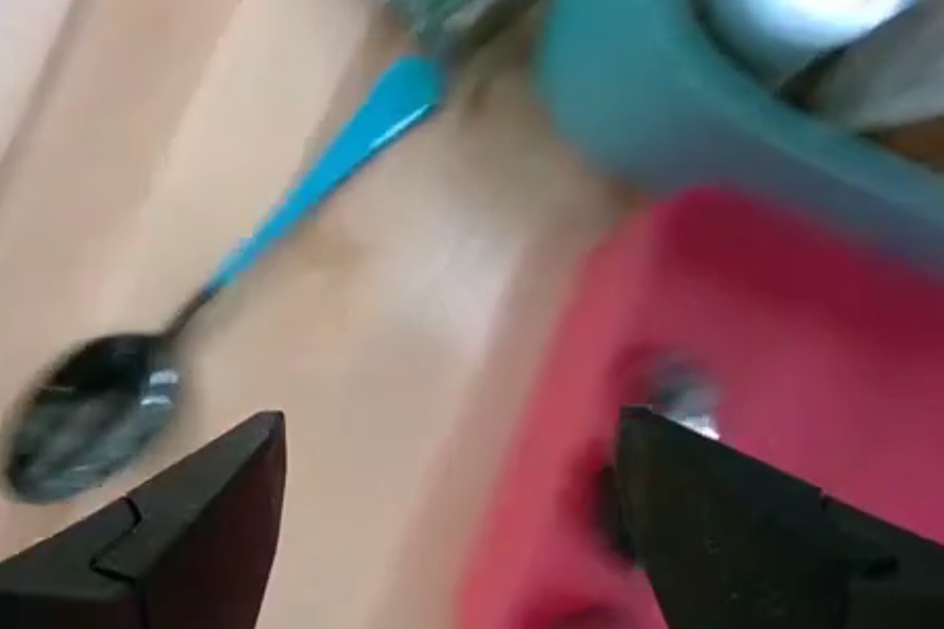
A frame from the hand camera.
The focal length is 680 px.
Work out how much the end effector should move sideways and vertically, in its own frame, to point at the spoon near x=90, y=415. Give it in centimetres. You'd move 10.7 cm left and 4.8 cm down.
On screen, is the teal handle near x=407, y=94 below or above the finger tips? In the shot, the teal handle near x=407, y=94 is above the finger tips.
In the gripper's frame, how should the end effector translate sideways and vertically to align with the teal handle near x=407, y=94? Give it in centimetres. Go 0.5 cm left and 4.8 cm up.
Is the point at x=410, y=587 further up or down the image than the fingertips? In the image, the point at x=410, y=587 appears further down.
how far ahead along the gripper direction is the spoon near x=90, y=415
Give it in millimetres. I'd say 96 mm.
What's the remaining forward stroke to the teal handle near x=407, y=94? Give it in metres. Roughly 0.158 m ahead of the tips.
